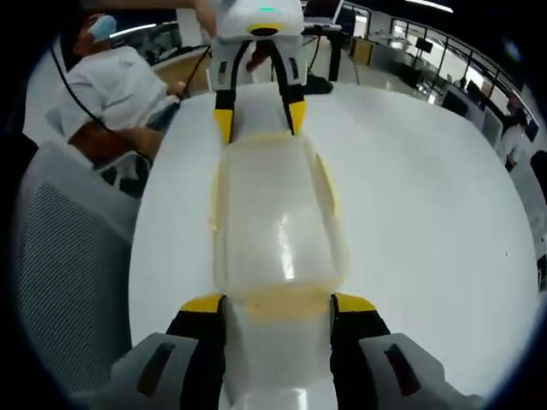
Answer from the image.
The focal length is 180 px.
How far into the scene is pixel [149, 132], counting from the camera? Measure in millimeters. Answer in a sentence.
Pixel [149, 132] has a depth from the camera of 383 millimeters.
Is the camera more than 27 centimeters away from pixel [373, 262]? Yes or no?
No.
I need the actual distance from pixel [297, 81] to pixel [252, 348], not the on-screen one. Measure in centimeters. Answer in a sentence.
A string stretched from pixel [297, 81] to pixel [252, 348] would measure 26.2 centimeters.
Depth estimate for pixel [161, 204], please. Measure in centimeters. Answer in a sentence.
The depth of pixel [161, 204] is 18.1 centimeters.
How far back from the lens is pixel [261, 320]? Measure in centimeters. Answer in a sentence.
Pixel [261, 320] has a depth from the camera of 12.5 centimeters.
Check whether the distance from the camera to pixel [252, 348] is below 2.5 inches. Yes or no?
No.
